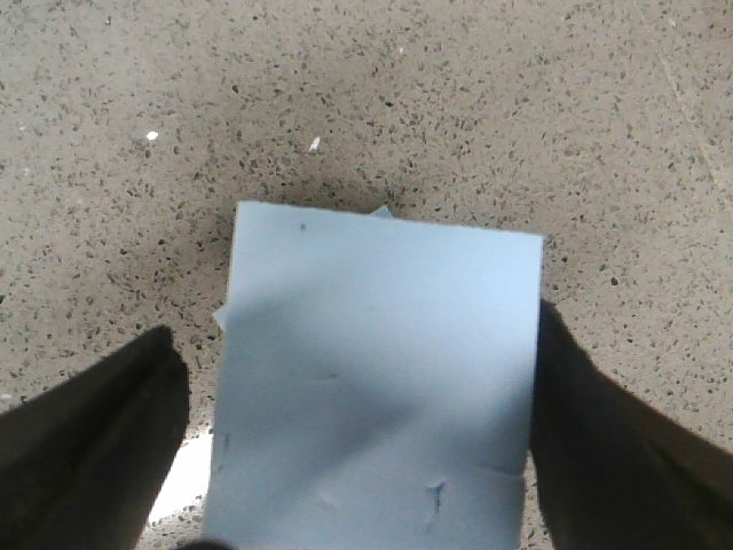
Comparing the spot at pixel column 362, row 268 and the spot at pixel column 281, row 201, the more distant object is the spot at pixel column 281, row 201.
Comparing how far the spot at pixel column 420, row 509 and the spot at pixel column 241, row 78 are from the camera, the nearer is the spot at pixel column 420, row 509.
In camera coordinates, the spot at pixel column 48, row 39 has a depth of 21.2cm.
